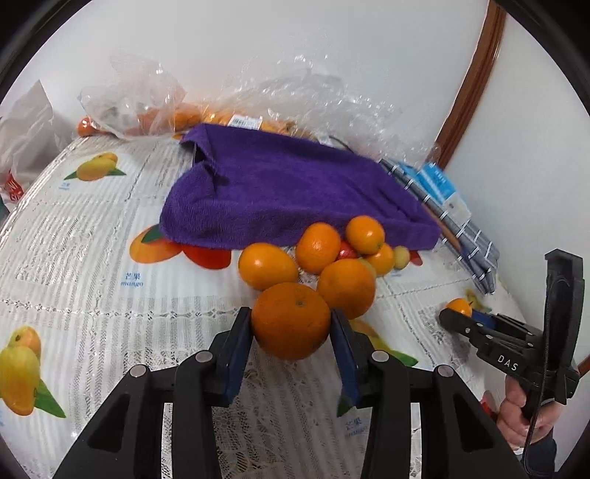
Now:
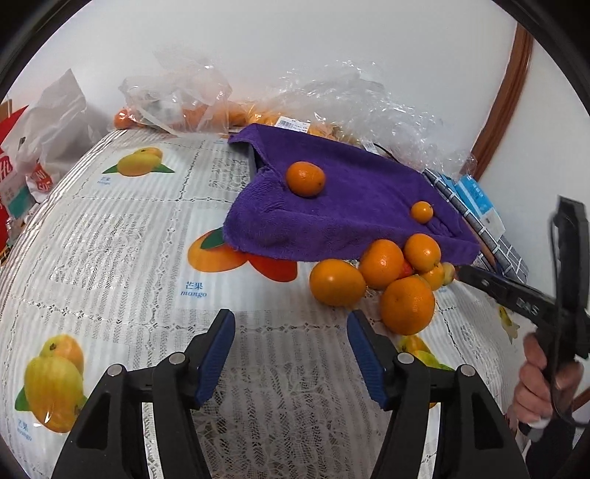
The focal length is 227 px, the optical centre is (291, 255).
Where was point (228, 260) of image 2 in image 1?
[164, 251]
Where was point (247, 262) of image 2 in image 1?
[181, 253]
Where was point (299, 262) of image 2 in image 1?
[233, 251]
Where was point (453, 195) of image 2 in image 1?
[411, 182]
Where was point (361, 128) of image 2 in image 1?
[316, 121]
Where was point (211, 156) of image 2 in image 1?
[162, 157]
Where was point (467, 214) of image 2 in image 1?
[426, 200]
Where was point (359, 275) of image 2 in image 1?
[291, 259]
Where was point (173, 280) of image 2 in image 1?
[115, 272]
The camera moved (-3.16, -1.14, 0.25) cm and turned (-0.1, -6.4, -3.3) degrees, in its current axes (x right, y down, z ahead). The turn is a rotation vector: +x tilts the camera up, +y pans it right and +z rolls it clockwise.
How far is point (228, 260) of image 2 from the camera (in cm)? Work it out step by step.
Match in image 1: (164, 251)
Lens distortion: too large to triangulate
Depth ≈ 15.8 cm
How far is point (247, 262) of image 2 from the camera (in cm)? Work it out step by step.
Match in image 1: (181, 253)
Lens distortion: too large to triangulate
Depth ≈ 16.1 cm
